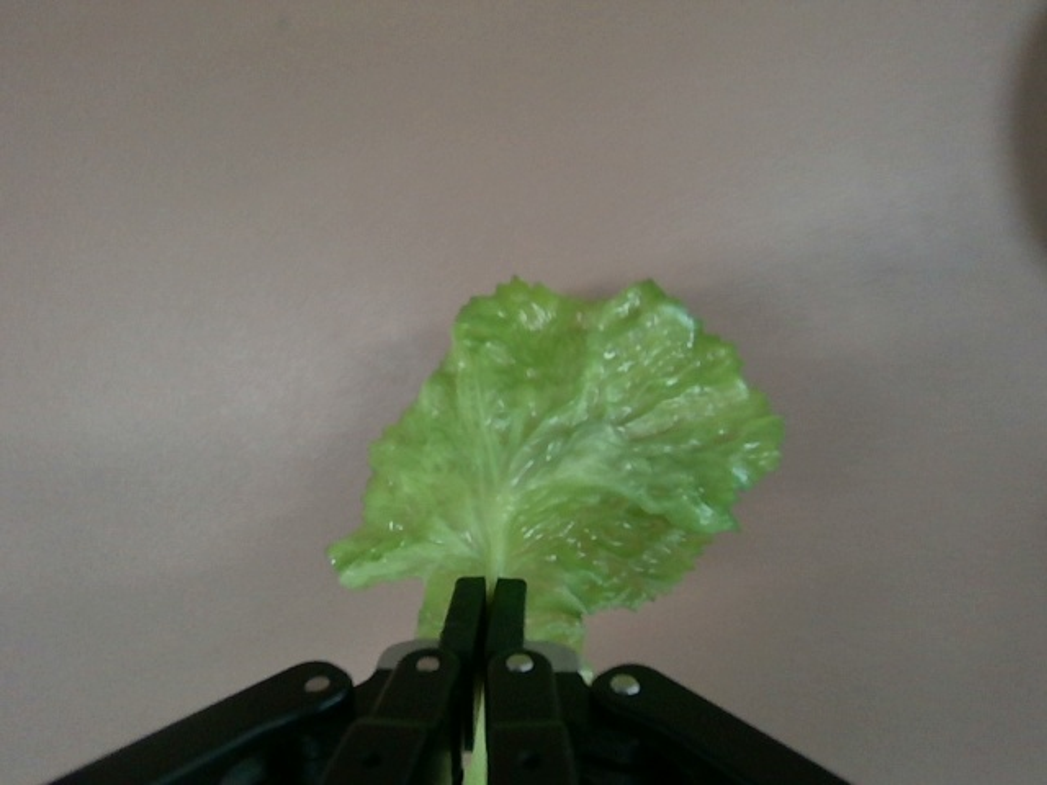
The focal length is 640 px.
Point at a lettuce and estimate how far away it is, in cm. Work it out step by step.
Location: (565, 466)
Edges: (424, 383), (691, 565)
Size in the image = sqrt((691 - 424)**2 + (565 - 383)**2) = 323 px
Real size ~ 9.5 cm
Distance = focal length * real size / size in the image = 640 * 9.5 / 323 = 18.8 cm
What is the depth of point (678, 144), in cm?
28.5
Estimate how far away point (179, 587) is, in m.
0.303
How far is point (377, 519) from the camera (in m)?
0.193
